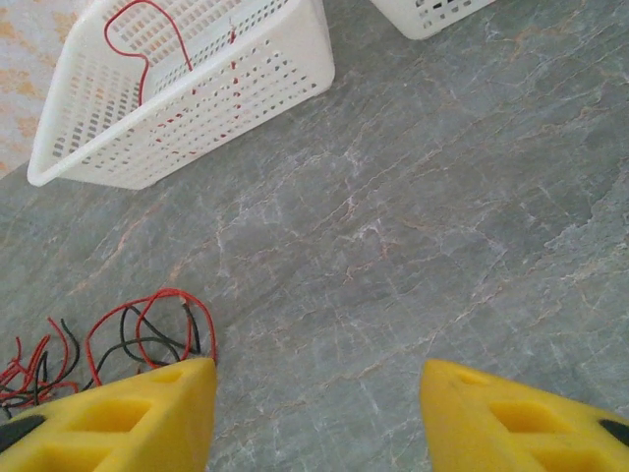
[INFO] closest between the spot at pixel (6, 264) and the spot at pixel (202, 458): spot at pixel (202, 458)
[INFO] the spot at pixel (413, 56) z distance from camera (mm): 324
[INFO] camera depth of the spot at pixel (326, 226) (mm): 308
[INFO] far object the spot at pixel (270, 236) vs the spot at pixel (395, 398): spot at pixel (270, 236)
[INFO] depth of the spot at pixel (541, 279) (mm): 220
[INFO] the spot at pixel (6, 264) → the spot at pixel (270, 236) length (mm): 508
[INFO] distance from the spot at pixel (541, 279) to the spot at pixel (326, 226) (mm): 154
